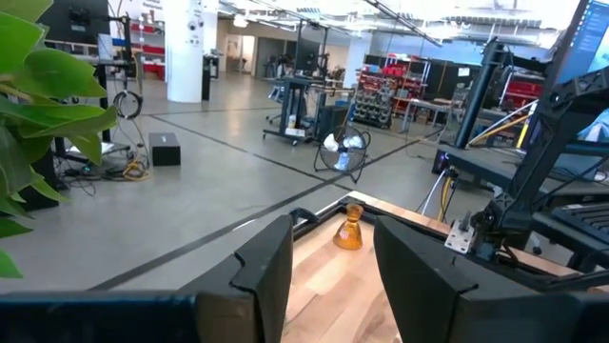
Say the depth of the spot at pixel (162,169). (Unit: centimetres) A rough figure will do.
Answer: 344
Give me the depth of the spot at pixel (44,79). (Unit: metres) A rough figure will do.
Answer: 0.15
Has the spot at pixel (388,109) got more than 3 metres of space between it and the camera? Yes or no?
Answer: Yes
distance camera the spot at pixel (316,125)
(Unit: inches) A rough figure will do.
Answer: 193
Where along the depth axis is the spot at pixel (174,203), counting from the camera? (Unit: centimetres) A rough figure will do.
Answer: 277
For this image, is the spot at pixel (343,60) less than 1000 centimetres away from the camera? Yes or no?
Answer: Yes
